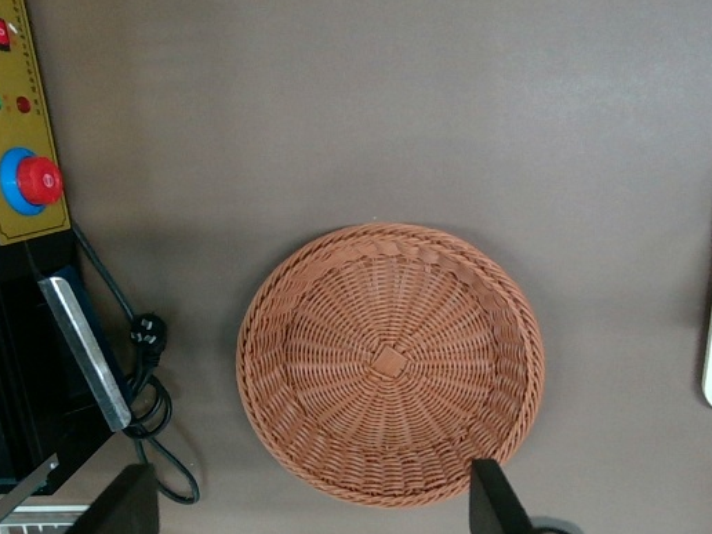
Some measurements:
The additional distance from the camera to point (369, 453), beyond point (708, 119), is 9.6 centimeters.
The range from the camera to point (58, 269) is 52.5 centimeters.
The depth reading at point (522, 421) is 49.9 centimeters.
